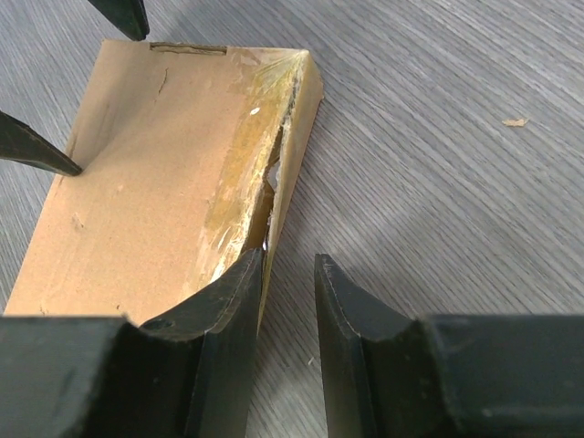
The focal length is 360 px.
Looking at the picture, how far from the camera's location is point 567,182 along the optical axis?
0.138m

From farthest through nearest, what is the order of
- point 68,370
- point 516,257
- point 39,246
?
point 39,246 → point 516,257 → point 68,370

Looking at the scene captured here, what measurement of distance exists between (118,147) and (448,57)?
0.552 ft

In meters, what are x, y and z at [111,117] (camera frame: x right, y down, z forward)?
(-0.097, -0.054, 0.190)

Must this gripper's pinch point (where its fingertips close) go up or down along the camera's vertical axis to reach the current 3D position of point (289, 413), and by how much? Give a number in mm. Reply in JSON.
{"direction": "down", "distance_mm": 69}

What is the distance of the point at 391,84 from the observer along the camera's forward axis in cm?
17.1

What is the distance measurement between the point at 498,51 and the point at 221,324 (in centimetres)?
16.4

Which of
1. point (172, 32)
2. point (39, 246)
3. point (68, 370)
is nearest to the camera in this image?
point (68, 370)

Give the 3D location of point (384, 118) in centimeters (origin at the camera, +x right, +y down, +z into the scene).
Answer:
(4.3, -4.7, 16.9)

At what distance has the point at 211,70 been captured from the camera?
0.559ft

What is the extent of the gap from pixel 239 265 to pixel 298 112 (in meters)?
0.072

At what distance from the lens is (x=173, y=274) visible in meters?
0.157

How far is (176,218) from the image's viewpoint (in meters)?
0.162

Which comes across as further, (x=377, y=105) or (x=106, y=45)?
(x=106, y=45)

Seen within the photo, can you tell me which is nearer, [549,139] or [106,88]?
[549,139]

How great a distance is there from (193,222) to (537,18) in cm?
17.4

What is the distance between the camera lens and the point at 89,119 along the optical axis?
0.196m

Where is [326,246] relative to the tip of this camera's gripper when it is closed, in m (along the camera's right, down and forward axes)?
(0.018, -0.005, 0.018)

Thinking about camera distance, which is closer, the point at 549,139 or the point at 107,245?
the point at 549,139

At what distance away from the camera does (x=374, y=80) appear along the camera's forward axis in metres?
0.174

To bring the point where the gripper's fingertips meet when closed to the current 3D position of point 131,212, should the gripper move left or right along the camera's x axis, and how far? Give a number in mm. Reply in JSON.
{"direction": "left", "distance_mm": 76}

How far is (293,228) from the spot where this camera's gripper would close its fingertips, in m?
0.029

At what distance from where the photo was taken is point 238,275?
0.112m

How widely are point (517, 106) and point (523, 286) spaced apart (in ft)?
0.245

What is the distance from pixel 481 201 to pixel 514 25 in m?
0.081

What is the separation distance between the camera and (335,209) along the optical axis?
0.555ft

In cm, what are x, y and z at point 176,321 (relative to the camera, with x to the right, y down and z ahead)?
(-2.5, 2.2, 7.6)
